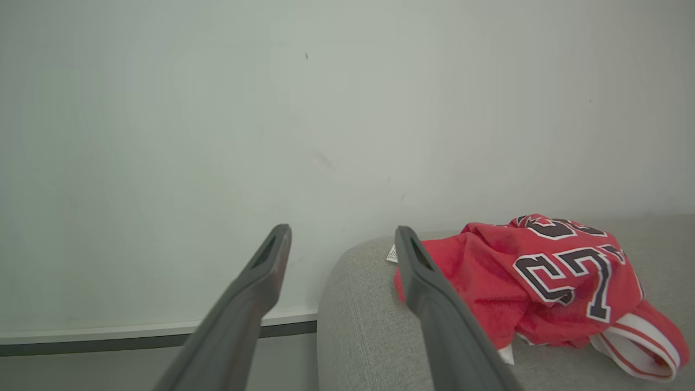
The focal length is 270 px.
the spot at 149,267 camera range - 20.4 in.
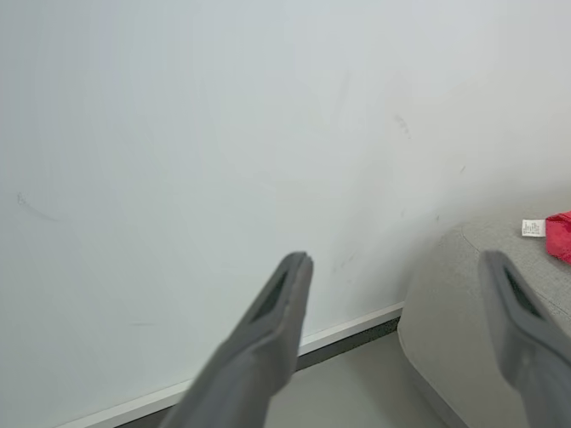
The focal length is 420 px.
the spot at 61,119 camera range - 16.4 in.
